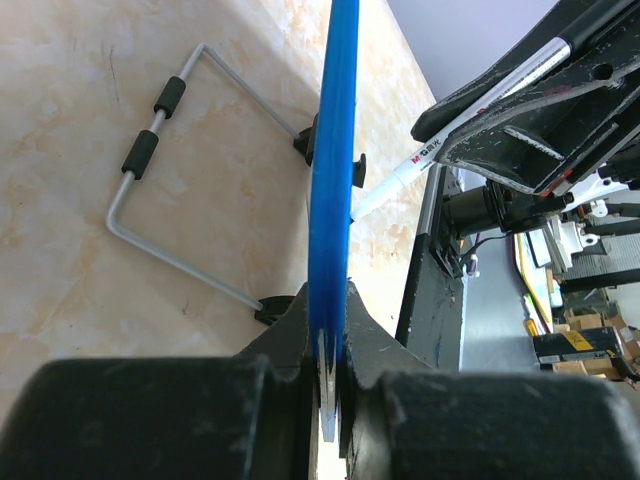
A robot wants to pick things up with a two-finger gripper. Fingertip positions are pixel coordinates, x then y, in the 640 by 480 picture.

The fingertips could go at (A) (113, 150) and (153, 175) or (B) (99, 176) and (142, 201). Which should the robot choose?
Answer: A

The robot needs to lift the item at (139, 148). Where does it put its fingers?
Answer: [[102, 146], [160, 183]]

